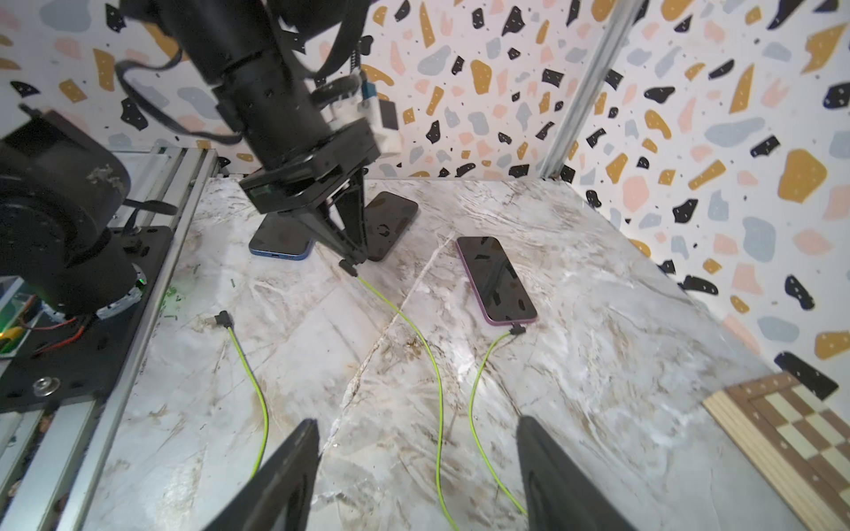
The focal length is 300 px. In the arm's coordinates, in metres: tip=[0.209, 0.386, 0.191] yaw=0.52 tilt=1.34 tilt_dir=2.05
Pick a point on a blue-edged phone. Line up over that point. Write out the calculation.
Blue-edged phone: at (280, 240)
Where the gripper would land: below the picture
Offset right in the picture ≈ -0.155 m
Offset up in the picture ≈ 0.270 m
Picture right, in the arm's axes = (cos(yaw), sin(yaw)) = (cos(0.52), sin(0.52)) = (0.868, 0.497)
Picture up, in the arm's axes = (-sin(yaw), cos(yaw)) = (-0.497, 0.868)
Move = offset right × picture right + offset up × picture up = -0.155 × (0.868, 0.497) + 0.270 × (-0.497, 0.868) = (-0.269, 0.157) m
New position = tip + move = (0.209, 0.386) + (-0.269, 0.157) = (-0.060, 0.543) m
Distance to move = √((-0.269)² + 0.157²) = 0.311 m
Lined up before the move (within 0.02 m)? 0.311 ≥ 0.02, so no
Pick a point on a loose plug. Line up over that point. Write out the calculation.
Loose plug: at (224, 318)
Where the gripper would land: below the picture
Offset right in the picture ≈ -0.168 m
Offset up in the picture ≈ 0.151 m
Picture right, in the arm's axes = (cos(yaw), sin(yaw)) = (cos(0.52), sin(0.52)) = (0.868, 0.497)
Picture up, in the arm's axes = (-sin(yaw), cos(yaw)) = (-0.497, 0.868)
Move = offset right × picture right + offset up × picture up = -0.168 × (0.868, 0.497) + 0.151 × (-0.497, 0.868) = (-0.221, 0.048) m
New position = tip + move = (0.209, 0.386) + (-0.221, 0.048) = (-0.012, 0.434) m
Distance to move = √((-0.221)² + 0.048²) = 0.226 m
Lined up before the move (within 0.02 m)? 0.226 ≥ 0.02, so no
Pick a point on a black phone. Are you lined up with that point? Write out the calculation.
Black phone: at (391, 221)
Where the gripper would land: below the picture
Offset right in the picture ≈ -0.018 m
Offset up in the picture ≈ 0.345 m
Picture right, in the arm's axes = (cos(yaw), sin(yaw)) = (cos(0.52), sin(0.52)) = (0.868, 0.497)
Picture up, in the arm's axes = (-sin(yaw), cos(yaw)) = (-0.497, 0.868)
Move = offset right × picture right + offset up × picture up = -0.018 × (0.868, 0.497) + 0.345 × (-0.497, 0.868) = (-0.187, 0.291) m
New position = tip + move = (0.209, 0.386) + (-0.187, 0.291) = (0.022, 0.677) m
Distance to move = √((-0.187)² + 0.291²) = 0.346 m
Lined up (within 0.02 m)? 0.346 ≥ 0.02, so no
